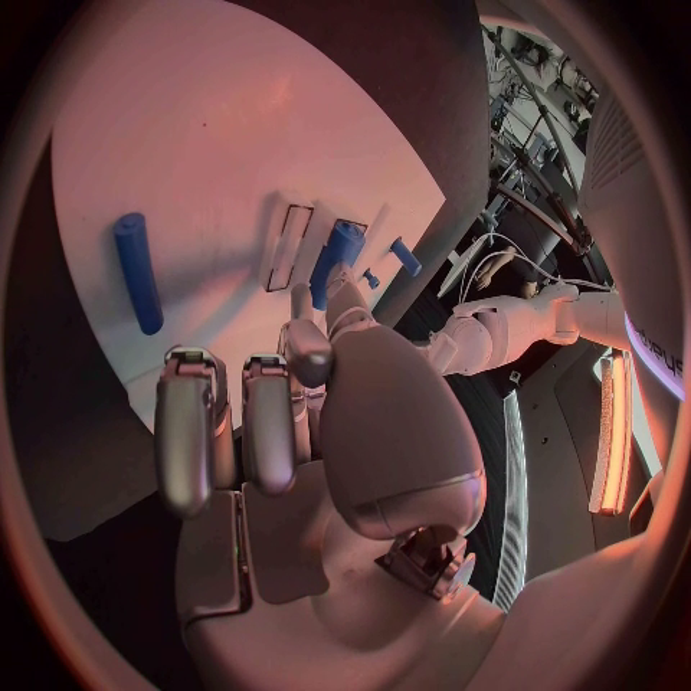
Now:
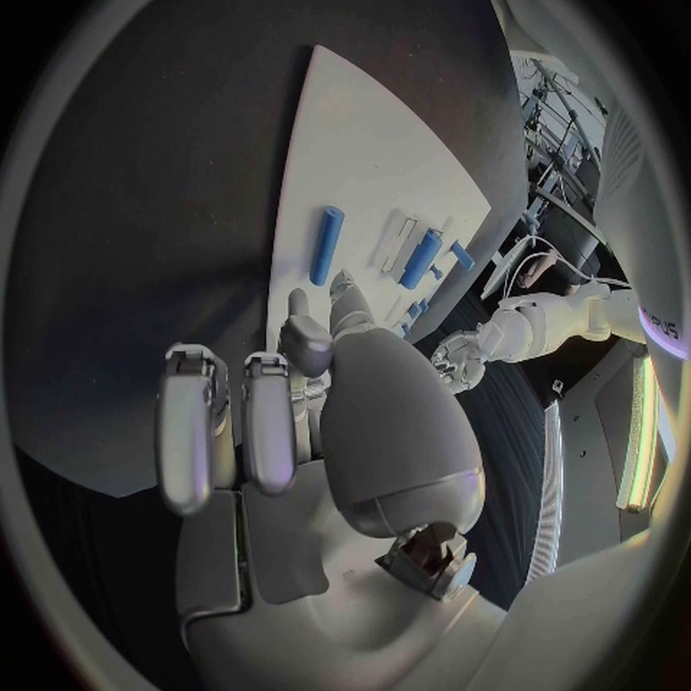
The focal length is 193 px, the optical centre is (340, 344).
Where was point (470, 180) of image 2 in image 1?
[414, 156]
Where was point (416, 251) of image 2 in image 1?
[324, 255]
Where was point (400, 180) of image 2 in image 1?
[274, 145]
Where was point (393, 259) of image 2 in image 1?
[287, 271]
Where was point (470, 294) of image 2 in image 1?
[426, 293]
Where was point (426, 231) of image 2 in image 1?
[334, 224]
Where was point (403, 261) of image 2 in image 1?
[306, 270]
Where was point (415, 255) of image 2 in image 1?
[323, 261]
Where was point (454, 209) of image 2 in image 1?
[391, 195]
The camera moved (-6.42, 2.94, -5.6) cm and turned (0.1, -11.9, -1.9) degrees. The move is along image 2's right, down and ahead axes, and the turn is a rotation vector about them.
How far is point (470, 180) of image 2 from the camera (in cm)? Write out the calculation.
Match in image 1: (414, 156)
Lens distortion: too large to triangulate
Depth ≈ 17.9 cm
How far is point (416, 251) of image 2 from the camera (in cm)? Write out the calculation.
Match in image 1: (324, 255)
Lens distortion: too large to triangulate
Depth ≈ 18.9 cm
